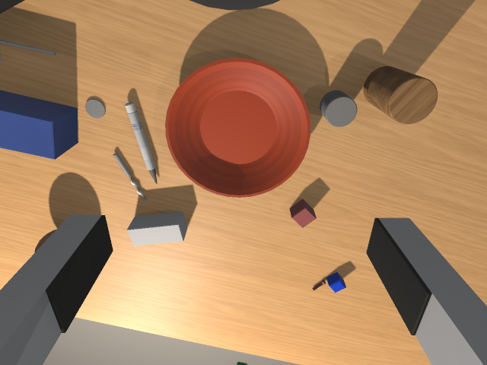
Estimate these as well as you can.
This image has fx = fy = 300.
To line the gripper up with the block near (x=302, y=213), it needs to move 2.7 in right.
In the photo, the pen is found to the left of the gripper.
Relative to where the gripper currently aims, the cylinder near (x=400, y=94) lies 4.8 in right and 1.1 in up.
